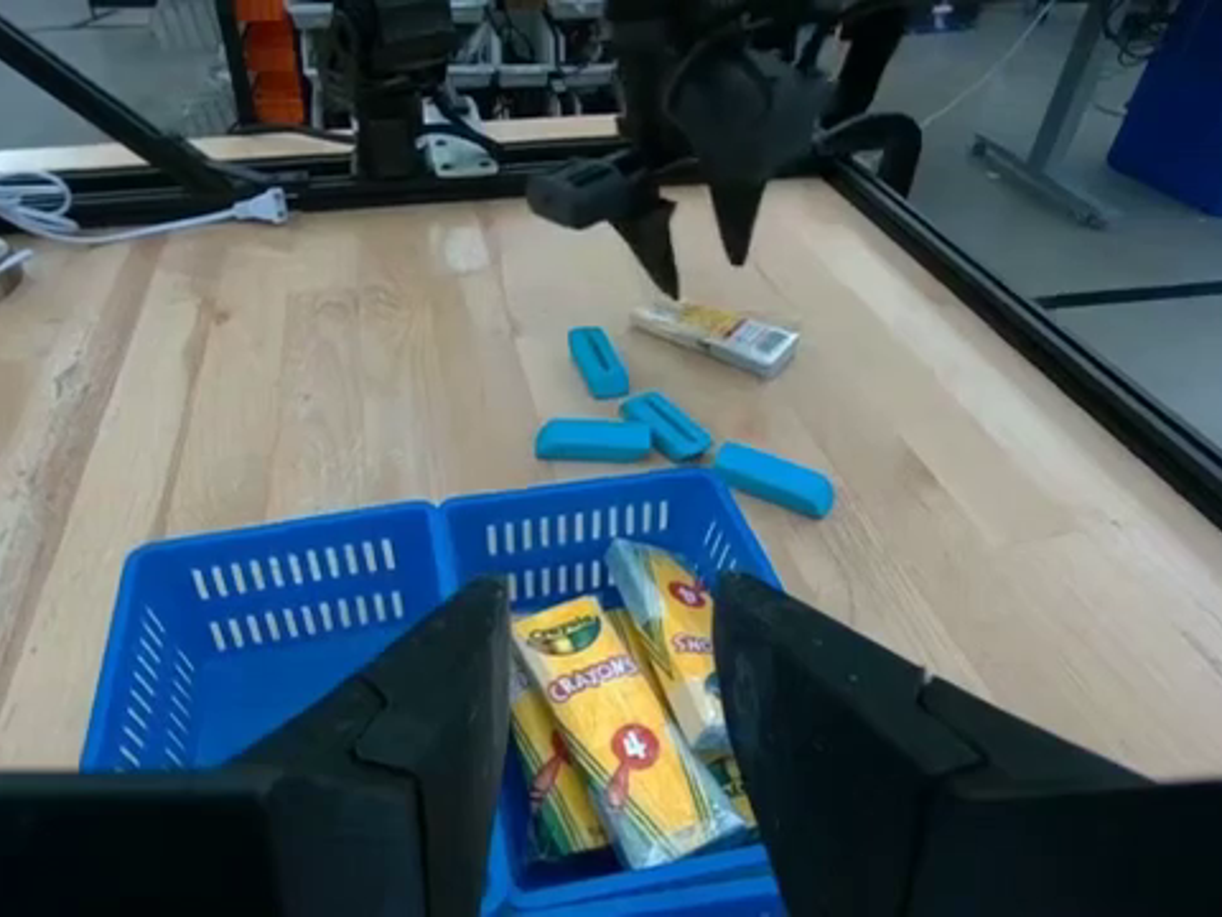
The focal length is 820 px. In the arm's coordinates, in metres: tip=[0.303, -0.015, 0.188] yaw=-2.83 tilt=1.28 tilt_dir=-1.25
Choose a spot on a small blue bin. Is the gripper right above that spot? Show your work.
Small blue bin: at (258, 610)
Going straight down, the gripper lands: below the picture
Offset right in the picture: about -0.121 m
Offset up in the picture: about 0.146 m
Picture right, in the arm's axes = (cos(yaw), sin(yaw)) = (cos(-2.83), sin(-2.83)) = (-0.952, -0.307)
Picture up, in the arm's axes = (-sin(yaw), cos(yaw)) = (0.307, -0.952)
Move = offset right * picture right + offset up * picture up = -0.121 * (-0.952, -0.307) + 0.146 * (0.307, -0.952) = (0.160, -0.102) m
New position = tip + move = (0.303, -0.015) + (0.160, -0.102) = (0.463, -0.117) m
Length of the move = sqrt(0.160^2 + (-0.102)^2) = 0.190 m
Lined up (within 0.02 m)? 0.190 >= 0.02, so no
